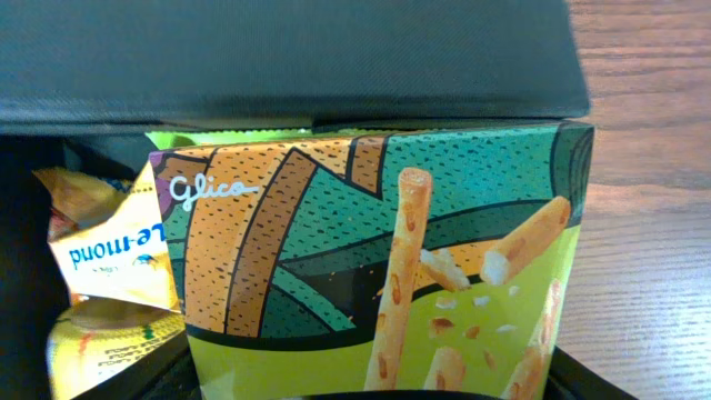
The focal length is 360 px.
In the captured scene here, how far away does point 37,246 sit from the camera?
146 millimetres

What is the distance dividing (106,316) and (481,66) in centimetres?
15.2

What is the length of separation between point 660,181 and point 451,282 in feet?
0.659

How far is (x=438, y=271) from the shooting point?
0.060 meters

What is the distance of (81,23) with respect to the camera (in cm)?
9.3

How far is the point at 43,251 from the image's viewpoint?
149 mm

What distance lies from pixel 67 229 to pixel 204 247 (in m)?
0.110

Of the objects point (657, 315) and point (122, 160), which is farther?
point (657, 315)

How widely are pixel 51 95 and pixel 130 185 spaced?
81 millimetres

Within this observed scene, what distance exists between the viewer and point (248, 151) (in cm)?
6.0

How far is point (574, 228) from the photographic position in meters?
0.062

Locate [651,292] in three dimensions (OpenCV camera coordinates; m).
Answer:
(0.168, 0.053, 0.204)

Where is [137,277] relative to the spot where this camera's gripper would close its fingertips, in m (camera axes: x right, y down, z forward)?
(-0.080, -0.006, 0.035)

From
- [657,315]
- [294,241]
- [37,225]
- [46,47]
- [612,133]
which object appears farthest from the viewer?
[657,315]

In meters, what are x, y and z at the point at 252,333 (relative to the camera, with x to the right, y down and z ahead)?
(-0.018, 0.023, 0.063)

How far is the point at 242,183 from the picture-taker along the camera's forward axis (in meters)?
0.061

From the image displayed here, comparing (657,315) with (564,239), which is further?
(657,315)

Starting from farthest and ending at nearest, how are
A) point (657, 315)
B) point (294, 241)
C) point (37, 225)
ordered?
point (657, 315) > point (37, 225) > point (294, 241)

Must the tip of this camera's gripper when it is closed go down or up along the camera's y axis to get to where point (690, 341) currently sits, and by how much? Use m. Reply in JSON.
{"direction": "down", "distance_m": 0.050}

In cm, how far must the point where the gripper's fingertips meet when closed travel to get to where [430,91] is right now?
6.6

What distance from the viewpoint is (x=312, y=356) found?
6.2cm

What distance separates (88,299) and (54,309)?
0.119 ft

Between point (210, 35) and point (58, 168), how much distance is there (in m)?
0.111

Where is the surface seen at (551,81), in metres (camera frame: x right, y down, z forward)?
(0.054, -0.033, 0.100)

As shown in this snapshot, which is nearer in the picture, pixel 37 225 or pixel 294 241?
pixel 294 241

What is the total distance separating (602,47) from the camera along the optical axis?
7.02 inches

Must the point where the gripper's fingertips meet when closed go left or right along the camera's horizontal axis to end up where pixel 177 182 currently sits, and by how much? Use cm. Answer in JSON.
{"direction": "left", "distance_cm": 3.0}
